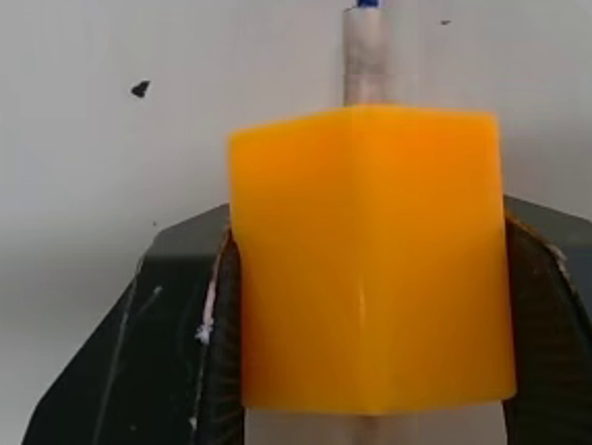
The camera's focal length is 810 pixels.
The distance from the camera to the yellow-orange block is 0.08 m.
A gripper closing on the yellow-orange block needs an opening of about 0.03 m.
